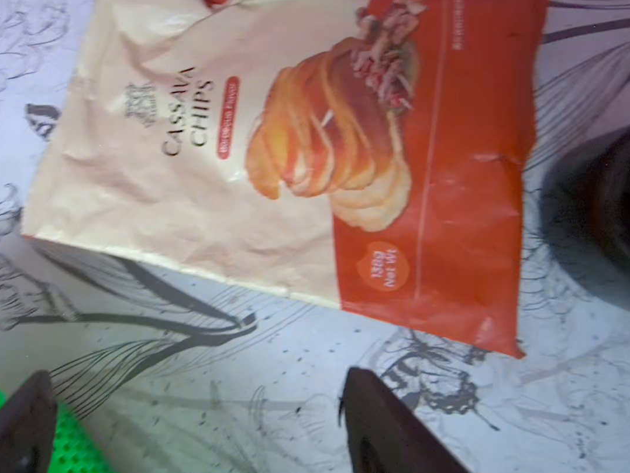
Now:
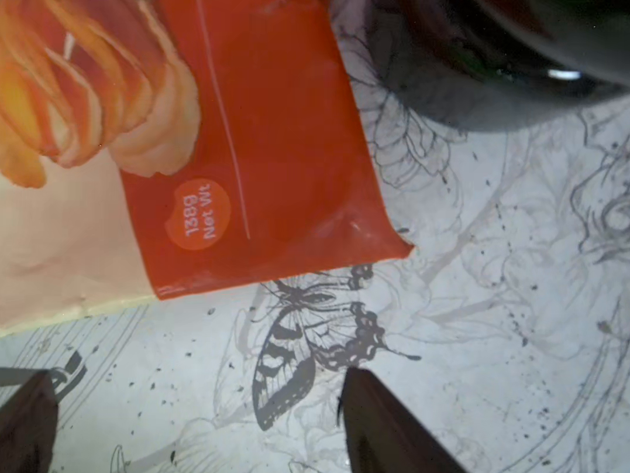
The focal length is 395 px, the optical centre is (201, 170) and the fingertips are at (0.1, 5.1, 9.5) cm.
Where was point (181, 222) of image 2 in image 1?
[369, 266]
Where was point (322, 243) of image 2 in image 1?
[464, 324]
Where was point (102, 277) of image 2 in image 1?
[306, 277]
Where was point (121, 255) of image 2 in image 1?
[322, 268]
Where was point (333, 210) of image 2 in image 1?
[479, 306]
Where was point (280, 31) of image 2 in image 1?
[486, 175]
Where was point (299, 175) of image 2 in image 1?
[464, 274]
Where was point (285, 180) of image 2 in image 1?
[453, 272]
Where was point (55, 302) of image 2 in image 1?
[271, 279]
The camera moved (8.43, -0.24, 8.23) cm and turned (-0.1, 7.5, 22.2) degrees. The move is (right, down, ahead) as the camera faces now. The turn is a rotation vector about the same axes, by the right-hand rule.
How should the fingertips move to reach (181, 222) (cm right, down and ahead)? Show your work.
Match in image 1: (369, 266)
Lens distortion: small
Without the rotation = (369, 266) rotated by (0.1, -7.5, -22.2) degrees = (334, 203)
Shift in x = 334 - 181 = 153 px
Pixels from centre = 334 - 201 = 133 px
Depth = (focal length × move right - pixels from centre × move ahead) / shift = (395 × 8.43 - 133 × 8.23) / 153 = (3329.85 - 1094.59) / 153 = 2235.26 / 153 = 14.6 cm
Right of the camera = (x - centre x) × depth / focal length = (181 - 201) × 14.6 / 395 = -0.7 cm
Down from the camera = (y - centre y) × depth / focal length = (222 - 170) × 14.6 / 395 = 1.9 cm
From the fingertips = (right, down, depth) - fingertips = (-0.7, 1.9, 14.6) - (0.1, 5.1, 9.5) = (-0.8, -3.2, 5.1) cm
Is that point where the fingertips would close? no
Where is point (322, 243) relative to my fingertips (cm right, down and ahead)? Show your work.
Match in image 1: (464, 324)
Lens distortion: small
Without the rotation = (464, 324) rotated by (0.1, -7.5, -22.2) degrees = (430, 218)
Shift in x = 430 - 322 = 108 px
Pixels from centre = 430 - 201 = 229 px
Depth = (focal length × move right - pixels from centre × move ahead) / shift = (395 × 8.43 - 229 × 8.23) / 108 = (3329.85 - 1884.67) / 108 = 1445.18 / 108 = 13.4 cm
Right of the camera ≈ 4.1 cm
Down from the camera ≈ 2.3 cm
From the fingertips = (right, down, depth) - fingertips = (4.1, 2.3, 13.4) - (0.1, 5.1, 9.5) = (4.0, -2.8, 3.9) cm
Is that point where the fingertips would close? no
